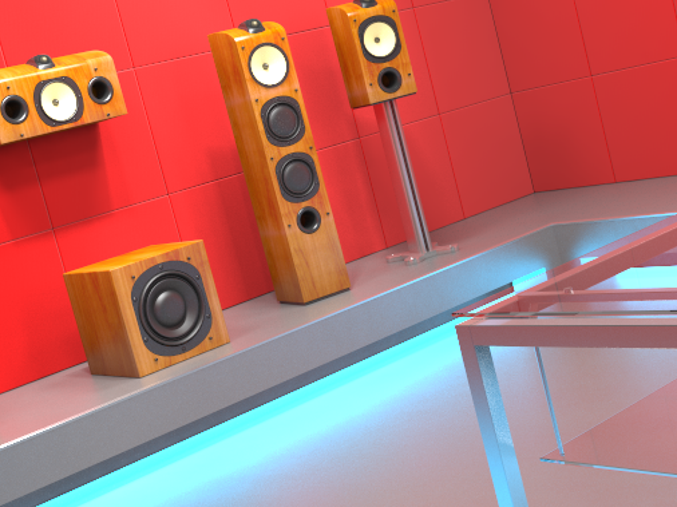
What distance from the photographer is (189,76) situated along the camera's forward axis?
4.65 m

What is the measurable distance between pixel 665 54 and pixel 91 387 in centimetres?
282

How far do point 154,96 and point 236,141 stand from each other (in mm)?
396

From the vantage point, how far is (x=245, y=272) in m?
4.77

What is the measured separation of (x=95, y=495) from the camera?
3510 mm

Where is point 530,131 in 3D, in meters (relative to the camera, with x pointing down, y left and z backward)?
(-0.59, -0.93, -5.75)

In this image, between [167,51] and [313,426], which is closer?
[313,426]

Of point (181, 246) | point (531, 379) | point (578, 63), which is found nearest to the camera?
point (531, 379)

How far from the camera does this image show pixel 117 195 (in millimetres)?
4434

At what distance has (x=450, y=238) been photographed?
5.05m

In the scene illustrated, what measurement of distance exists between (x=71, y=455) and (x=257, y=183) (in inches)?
53.2

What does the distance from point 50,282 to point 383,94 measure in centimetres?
144

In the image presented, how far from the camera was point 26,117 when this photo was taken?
13.0 ft

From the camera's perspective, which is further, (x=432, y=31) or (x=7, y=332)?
(x=432, y=31)

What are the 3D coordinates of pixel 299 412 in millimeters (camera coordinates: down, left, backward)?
(517, 129, -3858)

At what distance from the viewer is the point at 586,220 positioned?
4.60 meters

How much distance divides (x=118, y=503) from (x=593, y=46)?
310cm

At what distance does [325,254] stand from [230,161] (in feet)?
2.20

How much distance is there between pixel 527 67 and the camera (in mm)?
5650

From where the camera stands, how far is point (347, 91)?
4745 mm

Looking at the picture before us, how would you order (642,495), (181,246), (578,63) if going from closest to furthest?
(642,495) → (181,246) → (578,63)

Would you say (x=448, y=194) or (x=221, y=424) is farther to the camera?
(x=448, y=194)

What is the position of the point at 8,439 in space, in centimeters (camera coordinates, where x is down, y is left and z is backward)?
(53, 94, -338)
